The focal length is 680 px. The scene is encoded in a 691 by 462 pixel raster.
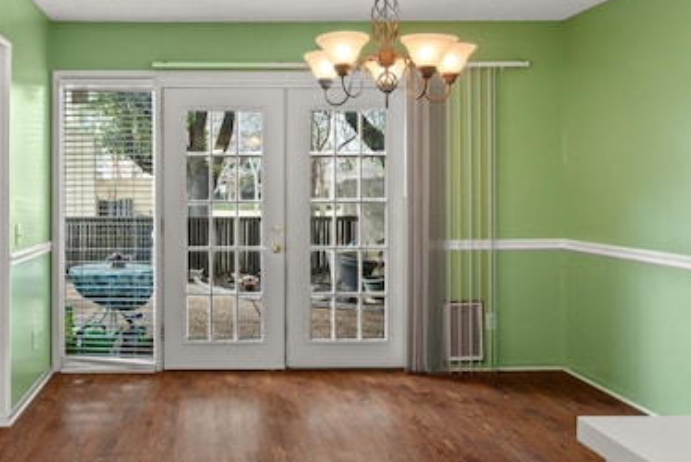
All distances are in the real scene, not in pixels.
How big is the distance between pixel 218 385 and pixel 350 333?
3.12 ft

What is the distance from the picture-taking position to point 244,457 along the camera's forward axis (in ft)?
10.7

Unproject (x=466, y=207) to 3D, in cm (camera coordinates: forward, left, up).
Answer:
(468, -83, 16)

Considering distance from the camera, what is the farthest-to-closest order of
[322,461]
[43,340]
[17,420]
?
[43,340], [17,420], [322,461]

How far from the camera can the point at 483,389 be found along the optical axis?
4.38 metres

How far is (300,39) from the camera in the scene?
15.1 feet

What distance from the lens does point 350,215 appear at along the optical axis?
15.5 ft

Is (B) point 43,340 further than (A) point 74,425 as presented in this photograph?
Yes

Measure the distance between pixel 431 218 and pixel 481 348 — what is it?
0.96 metres

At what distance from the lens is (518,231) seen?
4748 mm

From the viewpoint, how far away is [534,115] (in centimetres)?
470

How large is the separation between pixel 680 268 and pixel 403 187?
184 cm

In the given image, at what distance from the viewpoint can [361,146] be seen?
4.69 m

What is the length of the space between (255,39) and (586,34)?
221cm

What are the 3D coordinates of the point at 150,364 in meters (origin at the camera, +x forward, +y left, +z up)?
(4.79, 1.34, -0.91)

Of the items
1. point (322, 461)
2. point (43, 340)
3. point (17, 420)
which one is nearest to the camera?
point (322, 461)

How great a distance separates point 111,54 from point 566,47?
3.12 meters

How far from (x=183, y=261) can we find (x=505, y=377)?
231 cm

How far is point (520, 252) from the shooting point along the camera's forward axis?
476cm

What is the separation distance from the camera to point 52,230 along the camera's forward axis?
456 centimetres

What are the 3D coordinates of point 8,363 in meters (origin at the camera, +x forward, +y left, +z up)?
(3.69, 1.78, -0.69)

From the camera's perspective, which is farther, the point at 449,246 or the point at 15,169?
the point at 449,246

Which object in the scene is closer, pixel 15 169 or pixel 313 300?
pixel 15 169
